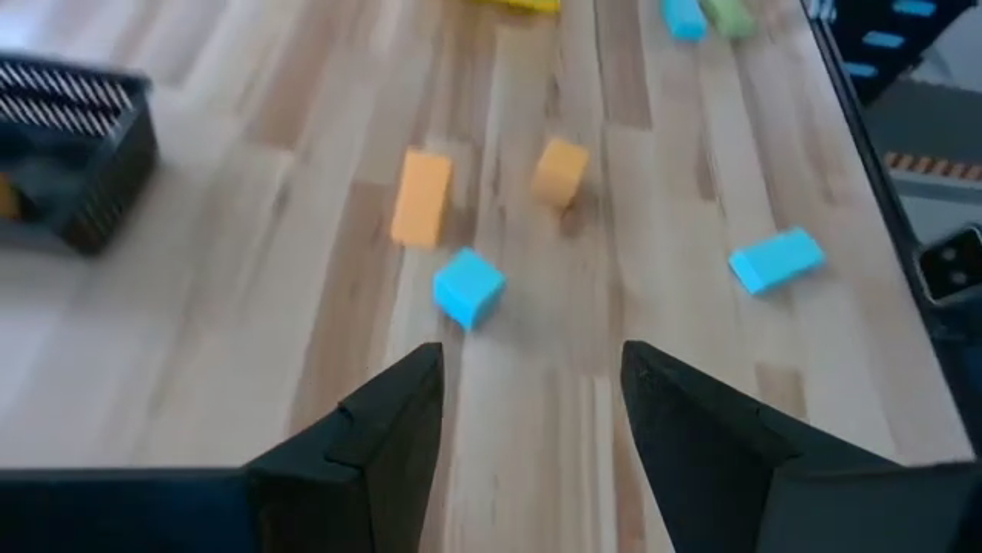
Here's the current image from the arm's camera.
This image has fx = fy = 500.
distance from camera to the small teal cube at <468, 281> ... 27.8 centimeters
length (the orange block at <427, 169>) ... 5.7 centimeters
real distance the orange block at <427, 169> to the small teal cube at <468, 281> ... 7.7 centimeters
